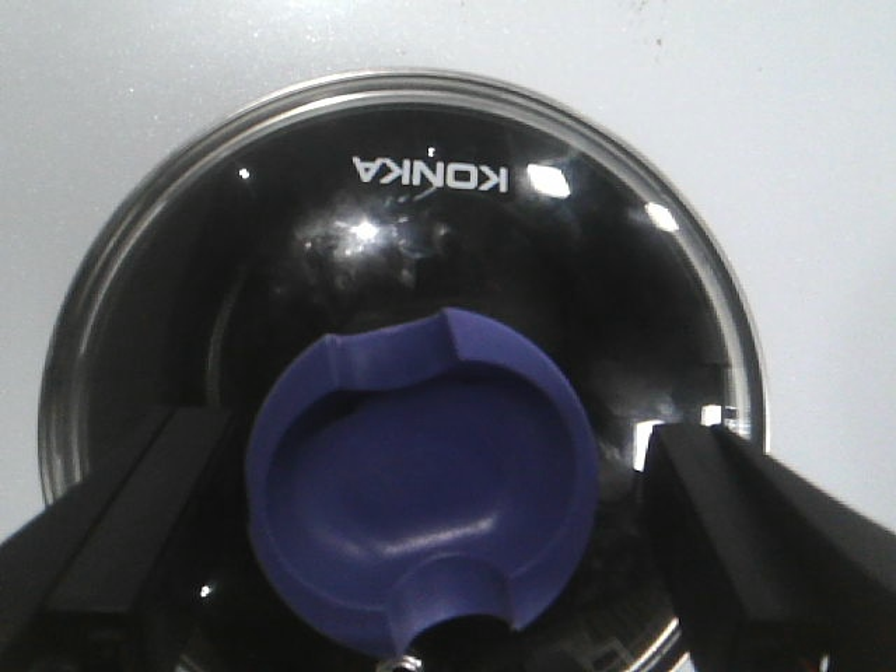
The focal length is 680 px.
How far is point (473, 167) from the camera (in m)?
0.16
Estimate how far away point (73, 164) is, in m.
0.24
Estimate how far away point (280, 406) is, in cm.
11.4
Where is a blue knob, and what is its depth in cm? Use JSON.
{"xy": [422, 490], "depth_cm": 12.0}
